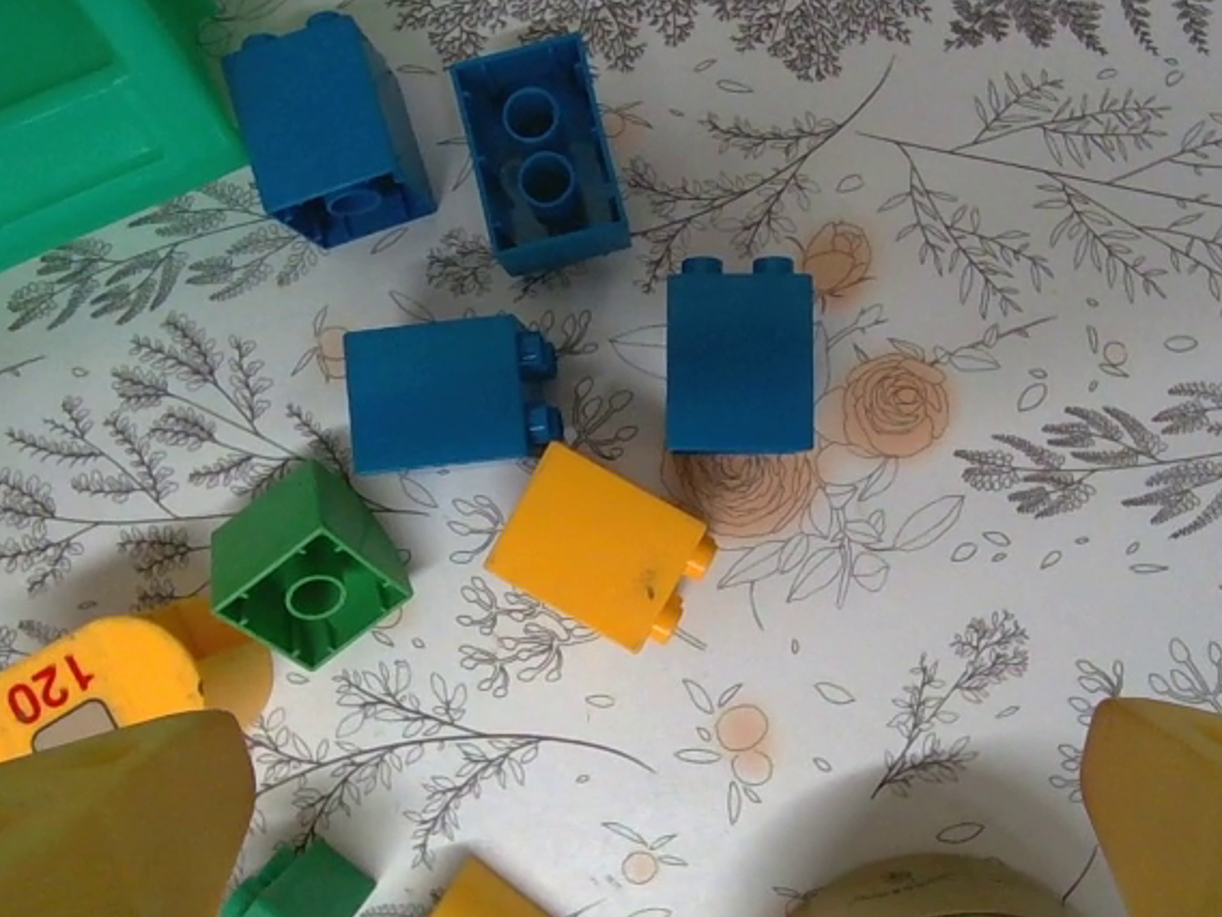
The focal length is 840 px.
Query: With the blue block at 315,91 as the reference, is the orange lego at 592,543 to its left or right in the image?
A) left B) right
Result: B
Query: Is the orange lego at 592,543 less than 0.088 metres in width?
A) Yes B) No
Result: A
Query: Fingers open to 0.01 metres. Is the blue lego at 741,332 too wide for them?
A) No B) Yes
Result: B
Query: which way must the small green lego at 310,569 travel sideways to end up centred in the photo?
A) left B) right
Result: B
